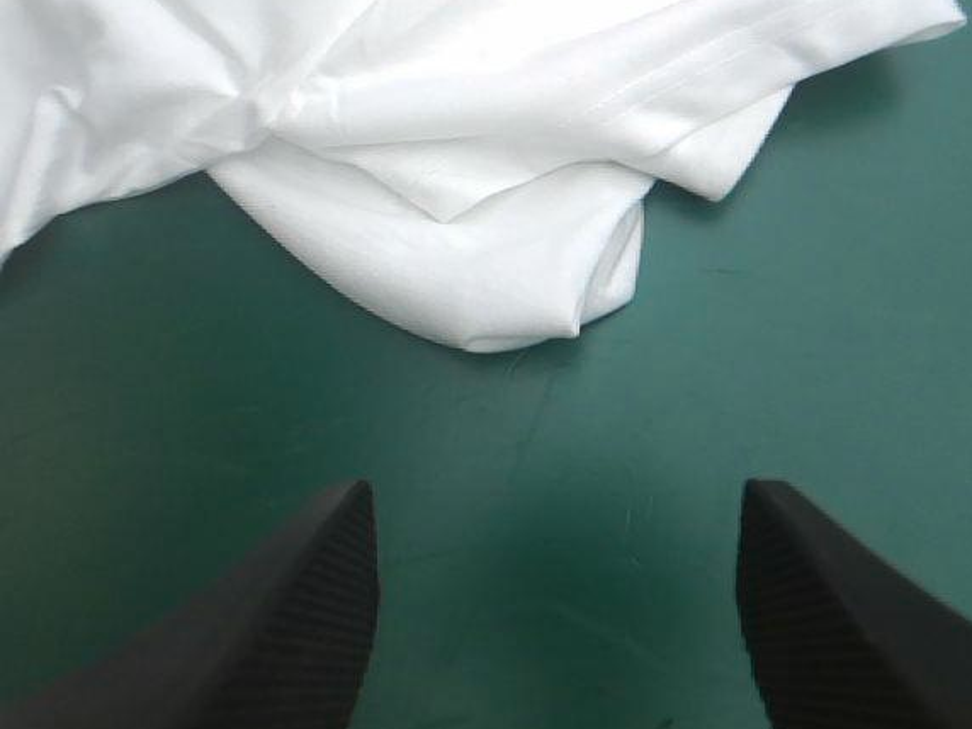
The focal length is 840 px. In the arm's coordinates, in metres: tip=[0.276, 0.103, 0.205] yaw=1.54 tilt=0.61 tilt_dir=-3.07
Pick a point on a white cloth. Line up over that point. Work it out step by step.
White cloth: at (451, 126)
Spot straight below the gripper: (573, 535)
Offset right in the picture ~ -0.037 m
Offset up in the picture ~ 0.116 m
Picture right, in the arm's axes = (cos(yaw), sin(yaw)) = (cos(1.54), sin(1.54)) = (0.031, 1.000)
Picture up, in the arm's axes = (-sin(yaw), cos(yaw)) = (-1.000, 0.031)
Move = offset right * picture right + offset up * picture up = -0.037 * (0.031, 1.000) + 0.116 * (-1.000, 0.031) = (-0.117, -0.033) m
New position = tip + move = (0.276, 0.103) + (-0.117, -0.033) = (0.159, 0.070) m
Distance to move = sqrt((-0.117)**2 + (-0.033)**2) = 0.122 m
Lined up before moving (within 0.02 m)? 0.122 >= 0.02, so no
